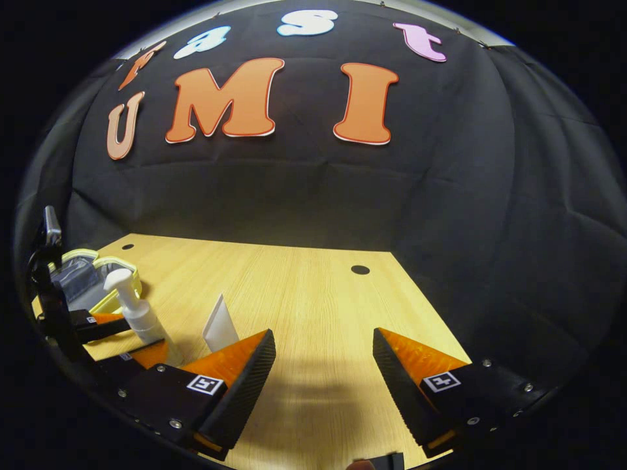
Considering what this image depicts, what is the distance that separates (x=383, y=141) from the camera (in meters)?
0.51

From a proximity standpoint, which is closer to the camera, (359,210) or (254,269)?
(254,269)

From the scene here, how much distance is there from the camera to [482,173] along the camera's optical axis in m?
0.45

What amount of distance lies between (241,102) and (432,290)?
0.91 metres

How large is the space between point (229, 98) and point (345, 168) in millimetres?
400

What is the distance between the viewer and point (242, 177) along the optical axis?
556 millimetres

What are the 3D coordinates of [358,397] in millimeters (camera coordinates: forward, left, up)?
(197, -59, -247)

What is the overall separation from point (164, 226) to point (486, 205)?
1078mm

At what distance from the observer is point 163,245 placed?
61.0 cm

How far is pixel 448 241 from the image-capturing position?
1.906 ft

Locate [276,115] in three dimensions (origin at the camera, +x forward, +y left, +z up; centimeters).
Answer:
(46.3, 9.8, 35.6)

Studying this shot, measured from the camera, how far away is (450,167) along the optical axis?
523 mm

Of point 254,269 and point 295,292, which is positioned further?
point 254,269

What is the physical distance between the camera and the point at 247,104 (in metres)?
0.44

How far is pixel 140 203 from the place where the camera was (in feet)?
1.91

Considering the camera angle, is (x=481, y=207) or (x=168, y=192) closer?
(x=481, y=207)

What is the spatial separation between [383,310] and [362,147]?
0.46 metres
